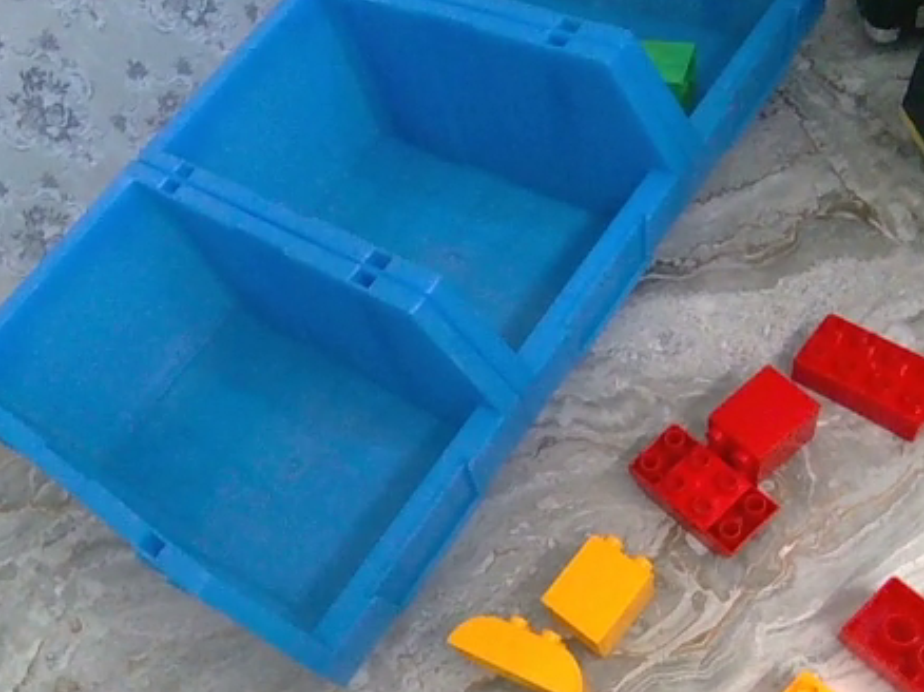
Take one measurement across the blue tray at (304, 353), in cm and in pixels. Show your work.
Actual span ≈ 25.1 cm
Edge pixels: (232, 54), (593, 339)
Span in pixels = √((593 - 232)² + (339 - 54)²) = 460 px
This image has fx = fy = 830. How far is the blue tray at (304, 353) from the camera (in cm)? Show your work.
Depth = focal length × actual span / span in pixels = 830 × 25.1 / 460 = 45.3 cm
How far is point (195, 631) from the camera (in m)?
0.44
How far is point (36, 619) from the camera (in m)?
0.47
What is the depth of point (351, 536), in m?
0.43
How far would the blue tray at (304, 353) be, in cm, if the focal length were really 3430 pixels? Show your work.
Depth = focal length × actual span / span in pixels = 3430 × 25.1 / 460 = 187.2 cm
